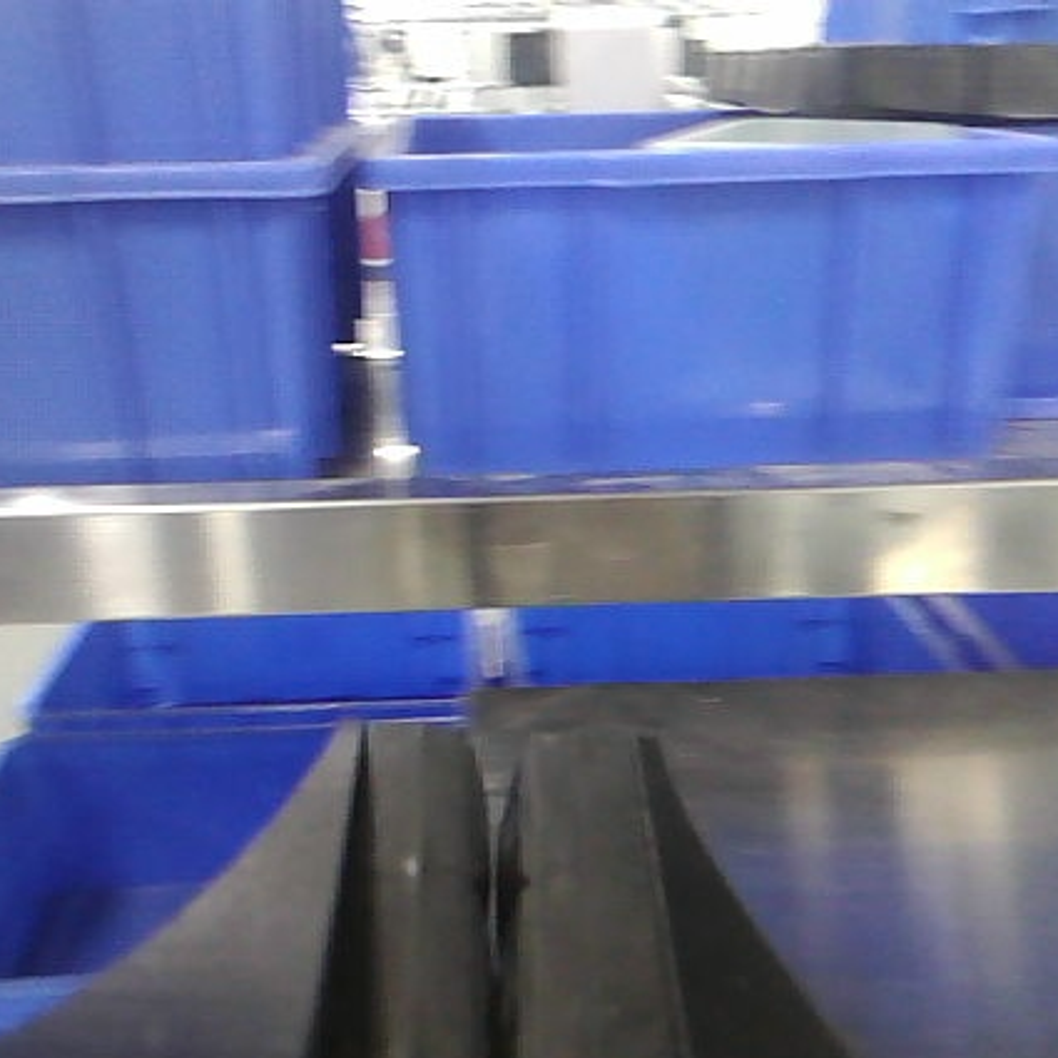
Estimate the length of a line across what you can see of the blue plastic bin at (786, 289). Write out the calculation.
True size: about 31.8 cm
Edges: (398, 296), (1018, 286)
Apparent size = sqrt((1018 - 398)^2 + (296 - 286)^2) = 620 px
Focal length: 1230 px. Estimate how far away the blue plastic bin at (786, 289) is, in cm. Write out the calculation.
Distance = focal length * true size / apparent size = 1230 * 31.8 / 620 = 63.1 cm
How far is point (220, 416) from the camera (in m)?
0.636
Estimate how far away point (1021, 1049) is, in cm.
39.7
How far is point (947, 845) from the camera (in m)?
0.500
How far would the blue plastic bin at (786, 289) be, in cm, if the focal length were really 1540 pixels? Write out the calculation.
Distance = focal length * true size / apparent size = 1540 * 31.8 / 620 = 79.0 cm
